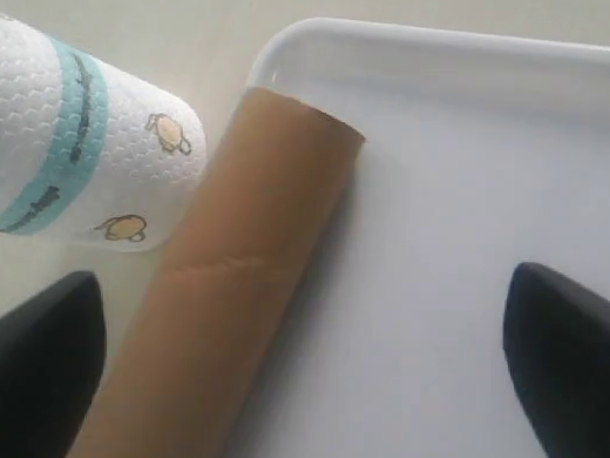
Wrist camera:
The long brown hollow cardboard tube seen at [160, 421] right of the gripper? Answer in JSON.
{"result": false}

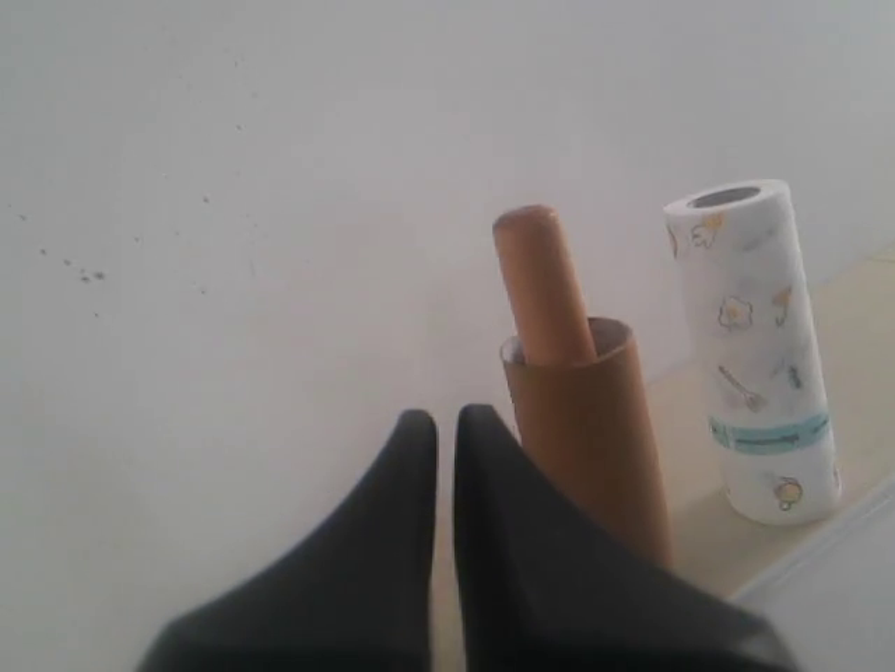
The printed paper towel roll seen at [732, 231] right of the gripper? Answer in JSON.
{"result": true}

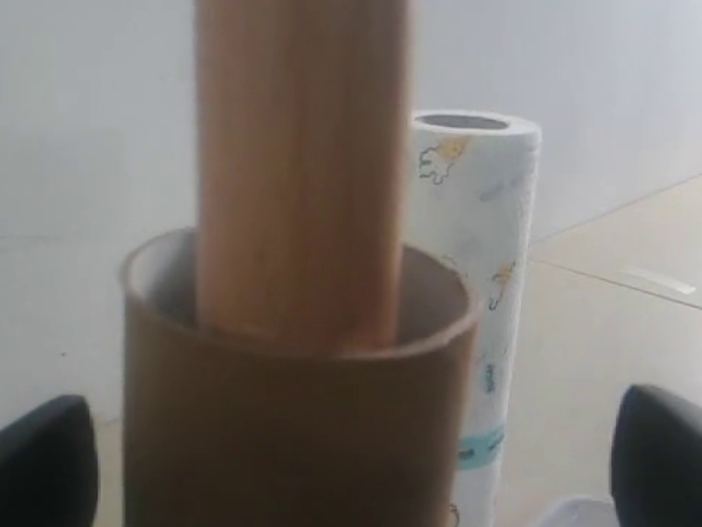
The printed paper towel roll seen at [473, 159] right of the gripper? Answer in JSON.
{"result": true}

